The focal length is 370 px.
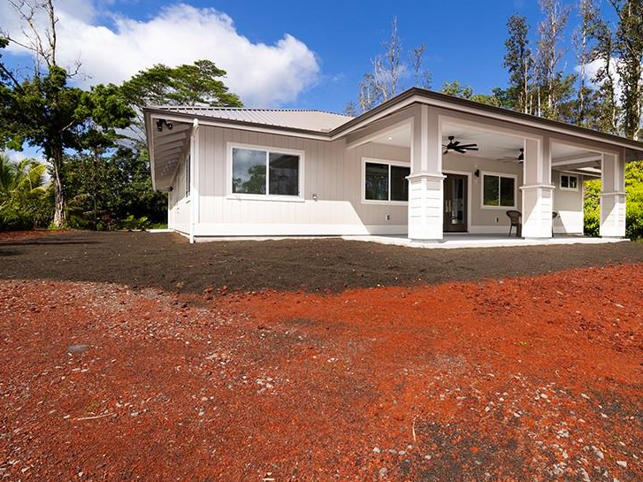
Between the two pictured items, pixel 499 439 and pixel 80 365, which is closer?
pixel 499 439

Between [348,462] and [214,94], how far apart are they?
98.5 ft

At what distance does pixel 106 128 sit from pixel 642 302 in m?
18.3

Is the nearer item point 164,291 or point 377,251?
point 164,291

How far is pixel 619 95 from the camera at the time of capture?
19.0 meters

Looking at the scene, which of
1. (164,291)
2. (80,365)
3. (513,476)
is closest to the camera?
(513,476)

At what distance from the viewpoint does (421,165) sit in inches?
288

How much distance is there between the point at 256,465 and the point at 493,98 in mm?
29738

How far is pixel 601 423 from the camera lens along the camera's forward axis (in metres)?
1.71

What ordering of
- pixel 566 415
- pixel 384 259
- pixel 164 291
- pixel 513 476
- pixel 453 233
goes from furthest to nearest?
pixel 453 233
pixel 384 259
pixel 164 291
pixel 566 415
pixel 513 476

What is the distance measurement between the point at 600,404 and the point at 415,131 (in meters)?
6.45

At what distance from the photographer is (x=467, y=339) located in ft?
9.37

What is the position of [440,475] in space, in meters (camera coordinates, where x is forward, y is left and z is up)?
(1.49, -0.51, -0.97)

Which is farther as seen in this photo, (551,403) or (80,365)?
(80,365)

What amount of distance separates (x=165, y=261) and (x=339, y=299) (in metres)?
3.50

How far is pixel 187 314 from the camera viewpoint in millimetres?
3797

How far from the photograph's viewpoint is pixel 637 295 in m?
3.90

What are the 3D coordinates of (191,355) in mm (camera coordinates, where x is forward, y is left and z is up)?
(2823, 866, -800)

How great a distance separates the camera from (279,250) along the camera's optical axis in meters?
7.20

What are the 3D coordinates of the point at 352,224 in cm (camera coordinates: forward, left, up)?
(1040, -104, 50)

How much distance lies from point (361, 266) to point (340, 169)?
17.0 feet

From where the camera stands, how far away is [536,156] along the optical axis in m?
8.89

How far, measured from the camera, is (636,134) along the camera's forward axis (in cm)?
1821
